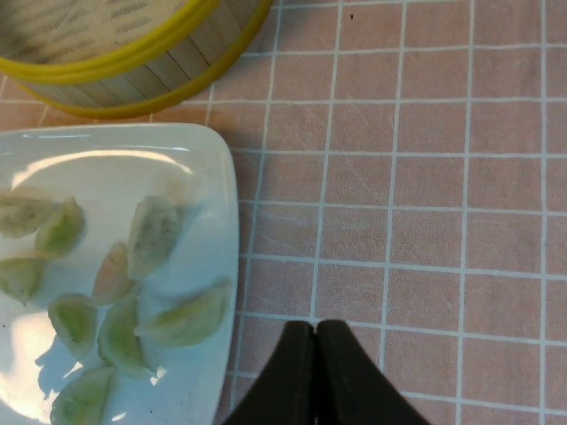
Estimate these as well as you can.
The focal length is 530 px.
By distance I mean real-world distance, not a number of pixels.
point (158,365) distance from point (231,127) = 180 millimeters
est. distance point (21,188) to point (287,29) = 243 millimeters
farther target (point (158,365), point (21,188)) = Point (21,188)
